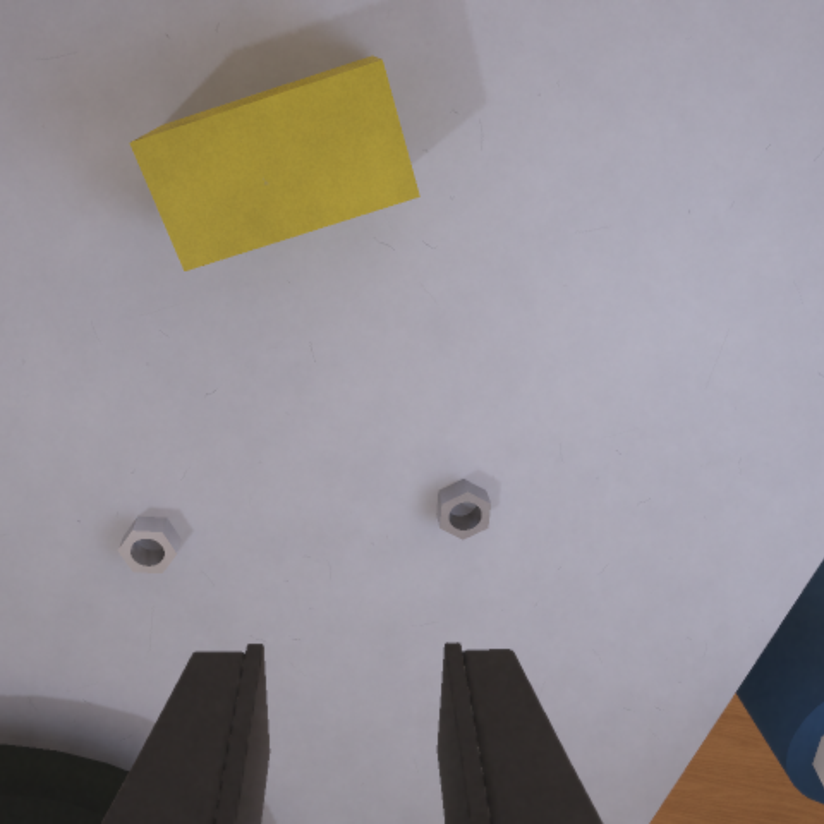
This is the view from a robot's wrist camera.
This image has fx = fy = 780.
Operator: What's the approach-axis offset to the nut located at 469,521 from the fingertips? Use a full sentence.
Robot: Counting only the direction the gripper points, the nut located at 469,521 is ahead of the jaw tips by 19.2 cm.
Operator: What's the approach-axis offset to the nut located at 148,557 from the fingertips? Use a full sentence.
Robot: Counting only the direction the gripper points, the nut located at 148,557 is ahead of the jaw tips by 18.8 cm.
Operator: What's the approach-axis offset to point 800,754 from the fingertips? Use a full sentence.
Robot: Counting only the direction the gripper points, point 800,754 is ahead of the jaw tips by 18.4 cm.
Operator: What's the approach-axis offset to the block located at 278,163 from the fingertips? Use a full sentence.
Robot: Counting only the direction the gripper points, the block located at 278,163 is ahead of the jaw tips by 14.8 cm.
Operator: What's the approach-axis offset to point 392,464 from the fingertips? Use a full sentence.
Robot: Counting only the direction the gripper points, point 392,464 is ahead of the jaw tips by 19.6 cm.
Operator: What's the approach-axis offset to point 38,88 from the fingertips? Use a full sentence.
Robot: Counting only the direction the gripper points, point 38,88 is ahead of the jaw tips by 19.1 cm.
